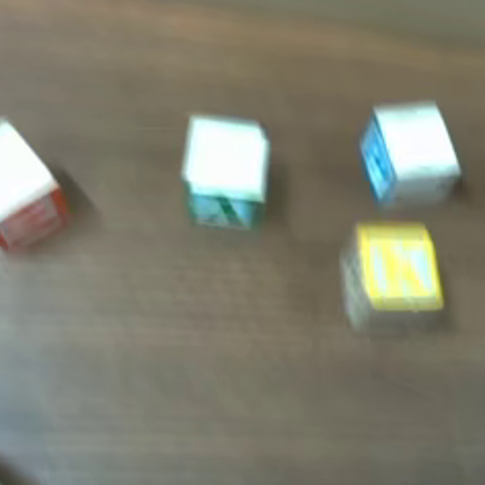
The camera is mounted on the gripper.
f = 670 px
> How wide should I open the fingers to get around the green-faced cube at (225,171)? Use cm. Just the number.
3.3
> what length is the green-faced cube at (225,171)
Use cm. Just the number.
4.6
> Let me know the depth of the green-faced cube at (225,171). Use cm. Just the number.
26.7
